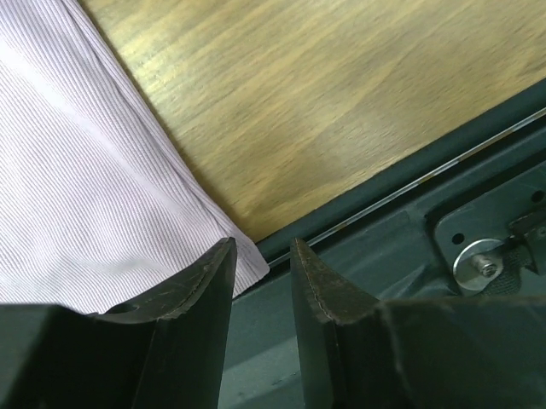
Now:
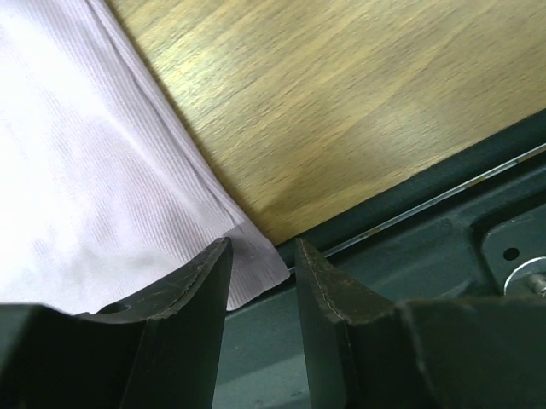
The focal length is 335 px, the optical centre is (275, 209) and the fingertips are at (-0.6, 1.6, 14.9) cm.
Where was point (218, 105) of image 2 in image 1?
[199, 113]
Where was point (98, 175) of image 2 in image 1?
[78, 182]
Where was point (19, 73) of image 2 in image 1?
out of view
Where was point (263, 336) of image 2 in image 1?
[243, 331]
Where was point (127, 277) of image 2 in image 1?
[108, 283]
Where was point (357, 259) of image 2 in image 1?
[329, 251]
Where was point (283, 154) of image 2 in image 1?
[261, 158]
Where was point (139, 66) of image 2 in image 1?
[122, 76]
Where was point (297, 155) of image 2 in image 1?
[273, 158]
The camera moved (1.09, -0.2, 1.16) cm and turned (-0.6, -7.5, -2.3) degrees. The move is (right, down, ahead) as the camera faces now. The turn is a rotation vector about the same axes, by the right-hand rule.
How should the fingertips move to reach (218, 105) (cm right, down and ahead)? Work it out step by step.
Match in image 1: (199, 113)
Lens distortion: small
Without the rotation = (199, 113) rotated by (0.6, 7.5, 2.3) degrees = (248, 109)
Parallax in x = 248 - 218 = 30 px
Pixels from centre = 248 - 275 = -27 px
Depth = (focal length · move right - pixels from centre · move ahead) / parallax = (335 · 1.09 - (-27) · 1.16) / 30 = (365.15 - (-31.32)) / 30 = 396.47 / 30 = 13.2 cm
Right of the camera = (x - centre x) · depth / focal length = (218 - 275) · 13.2 / 335 = -2.2 cm
Down from the camera = (y - centre y) · depth / focal length = (105 - 209) · 13.2 / 335 = -4.1 cm
From the fingertips = (right, down, depth) - fingertips = (-2.2, -4.1, 13.2) - (-0.6, 1.6, 14.9) = (-1.6, -5.7, -1.7) cm
Would the fingertips close on that exact spot? no
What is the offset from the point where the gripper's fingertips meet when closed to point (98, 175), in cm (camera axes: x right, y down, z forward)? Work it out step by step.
Match in image 1: (78, 182)
Lens distortion: small
Without the rotation = (78, 182) rotated by (0.6, 7.5, 2.3) degrees = (134, 174)
Parallax in x = 134 - 98 = 36 px
Pixels from centre = 134 - 275 = -141 px
Depth = (focal length · move right - pixels from centre · move ahead) / parallax = (335 · 1.09 - (-141) · 1.16) / 36 = (365.15 - (-163.56)) / 36 = 528.71 / 36 = 14.7 cm
Right of the camera = (x - centre x) · depth / focal length = (98 - 275) · 14.7 / 335 = -7.8 cm
Down from the camera = (y - centre y) · depth / focal length = (175 - 209) · 14.7 / 335 = -1.5 cm
From the fingertips = (right, down, depth) - fingertips = (-7.8, -1.5, 14.7) - (-0.6, 1.6, 14.9) = (-7.2, -3.1, -0.2) cm
Would the fingertips close on that exact spot? no
